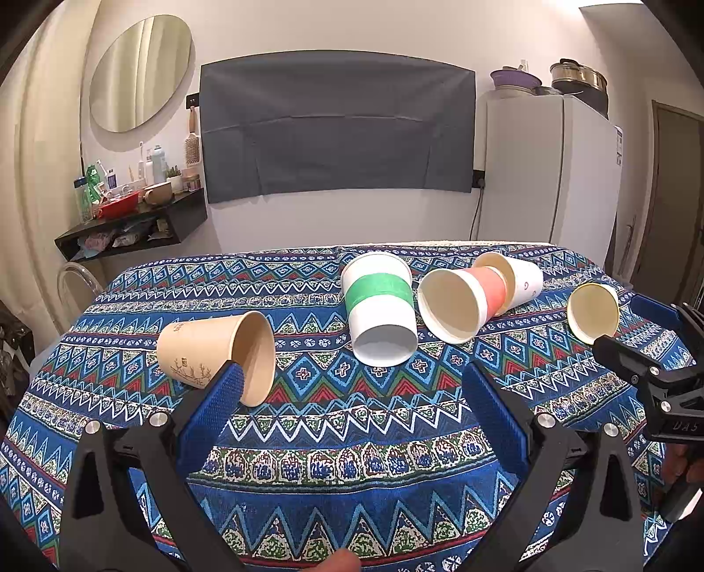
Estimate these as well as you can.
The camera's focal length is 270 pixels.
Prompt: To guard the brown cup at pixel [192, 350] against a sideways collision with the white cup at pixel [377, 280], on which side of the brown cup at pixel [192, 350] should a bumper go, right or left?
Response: right

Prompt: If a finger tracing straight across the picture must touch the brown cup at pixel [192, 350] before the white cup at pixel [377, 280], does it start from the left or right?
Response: left

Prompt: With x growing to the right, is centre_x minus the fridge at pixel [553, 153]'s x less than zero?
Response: yes

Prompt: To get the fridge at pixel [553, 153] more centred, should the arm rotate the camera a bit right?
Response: yes

